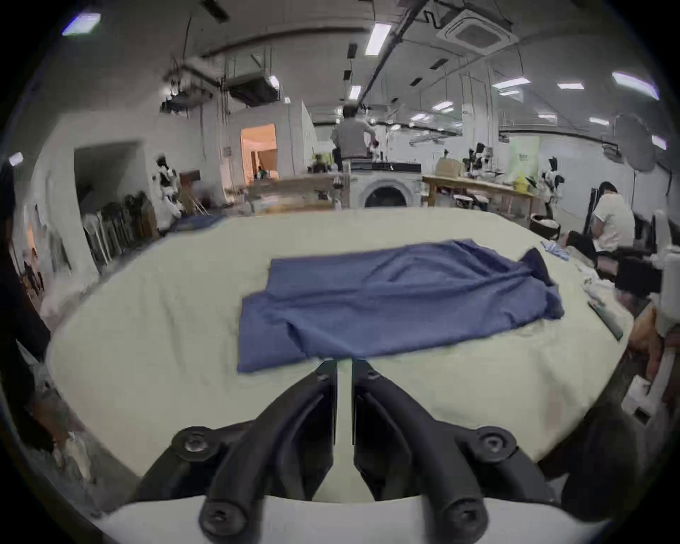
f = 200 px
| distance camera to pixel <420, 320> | 28.5 cm |
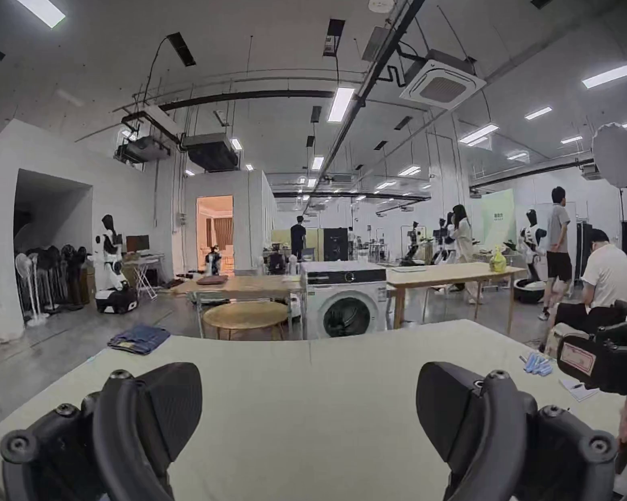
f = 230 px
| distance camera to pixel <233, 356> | 87.4 cm |
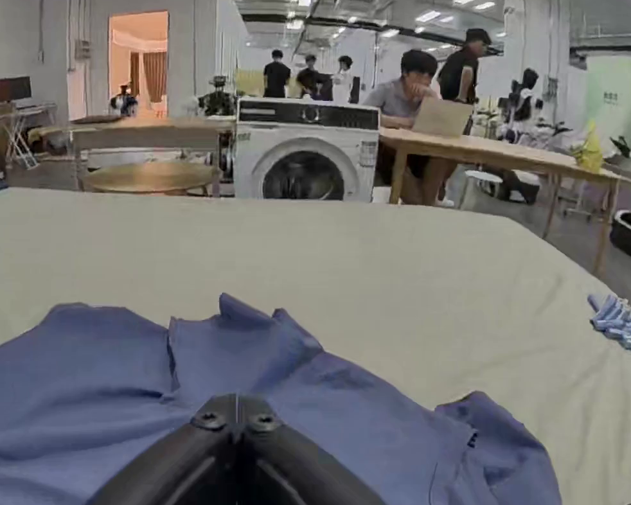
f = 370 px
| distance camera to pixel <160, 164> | 202.1 cm |
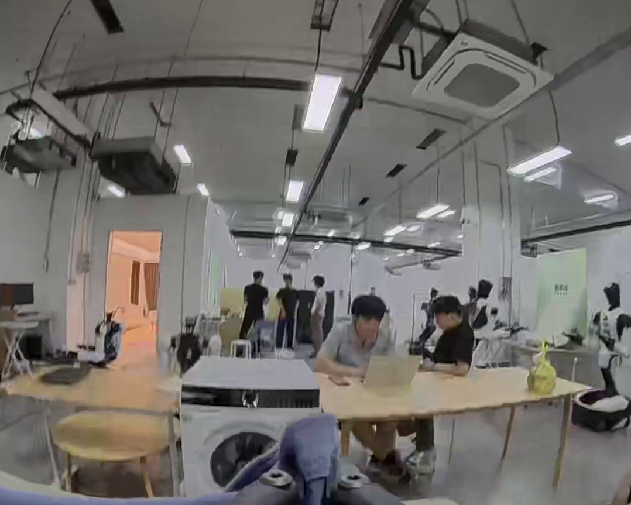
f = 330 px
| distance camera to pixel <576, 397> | 261.8 cm |
